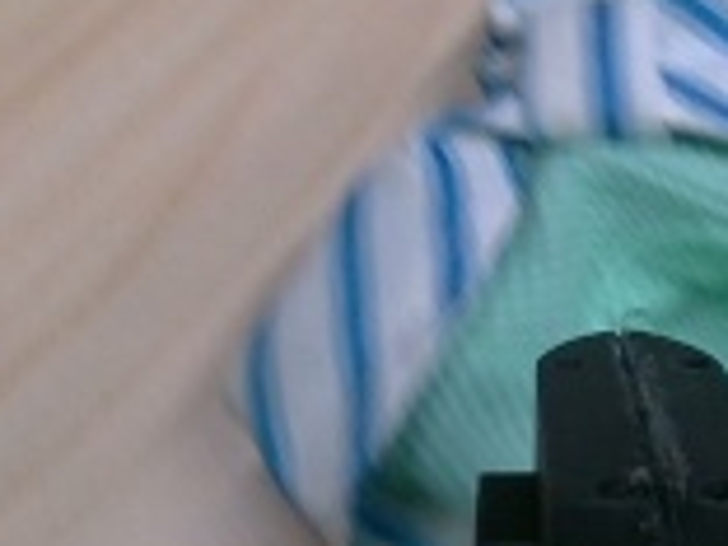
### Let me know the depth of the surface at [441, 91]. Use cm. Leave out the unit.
18.2

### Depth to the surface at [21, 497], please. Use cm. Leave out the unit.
15.2

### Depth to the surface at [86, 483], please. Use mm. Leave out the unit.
152

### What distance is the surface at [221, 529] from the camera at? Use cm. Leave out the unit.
14.7

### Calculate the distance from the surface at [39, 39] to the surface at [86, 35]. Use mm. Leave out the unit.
8

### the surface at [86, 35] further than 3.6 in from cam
yes

